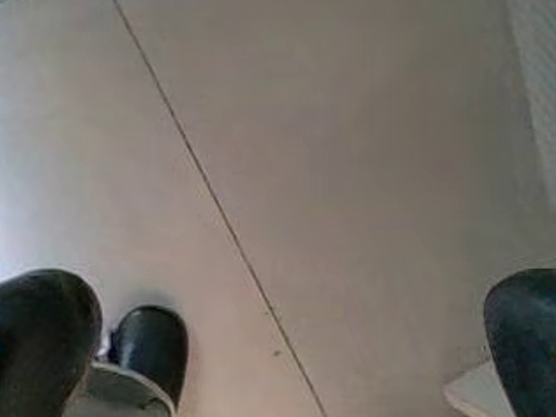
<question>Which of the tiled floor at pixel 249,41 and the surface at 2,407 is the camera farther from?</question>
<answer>tiled floor at pixel 249,41</answer>
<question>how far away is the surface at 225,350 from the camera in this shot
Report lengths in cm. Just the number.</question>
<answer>58.5</answer>
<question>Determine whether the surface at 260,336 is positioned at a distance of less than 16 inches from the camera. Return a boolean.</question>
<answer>False</answer>
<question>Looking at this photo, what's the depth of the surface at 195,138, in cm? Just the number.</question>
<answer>56.7</answer>
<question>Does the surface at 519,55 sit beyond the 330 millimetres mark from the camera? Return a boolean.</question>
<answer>True</answer>
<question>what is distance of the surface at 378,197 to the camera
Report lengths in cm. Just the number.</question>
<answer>58.0</answer>
